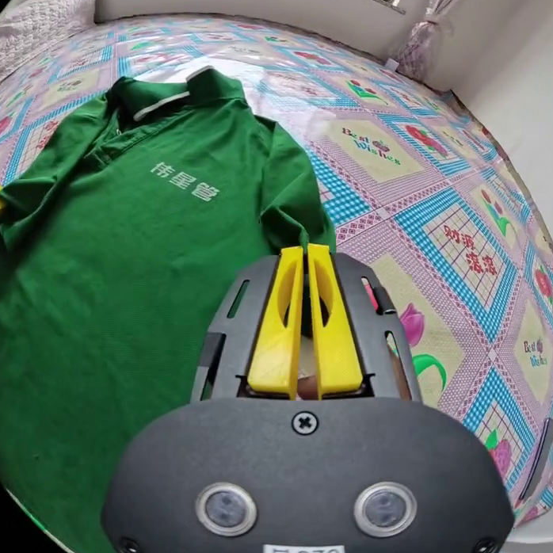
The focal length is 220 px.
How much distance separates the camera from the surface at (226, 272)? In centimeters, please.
19.1 centimeters

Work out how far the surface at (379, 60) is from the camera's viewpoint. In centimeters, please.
83.7 centimeters

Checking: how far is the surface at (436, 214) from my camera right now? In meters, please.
0.304 meters

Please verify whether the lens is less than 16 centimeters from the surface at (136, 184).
nope

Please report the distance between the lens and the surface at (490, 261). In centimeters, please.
28.5 centimeters

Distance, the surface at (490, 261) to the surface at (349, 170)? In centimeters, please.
31.2 centimeters

